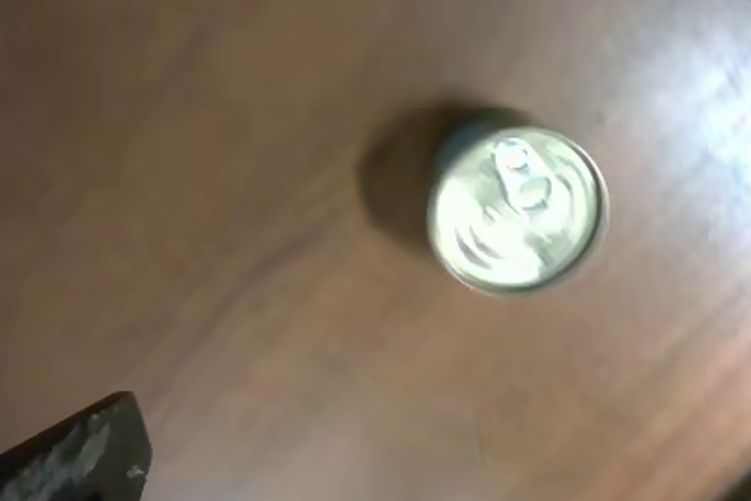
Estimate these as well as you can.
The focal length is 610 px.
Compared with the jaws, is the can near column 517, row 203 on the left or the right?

right

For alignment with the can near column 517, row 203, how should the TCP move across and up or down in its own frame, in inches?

0.8 in right, 1.4 in down

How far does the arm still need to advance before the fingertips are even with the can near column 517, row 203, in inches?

~6.3 in

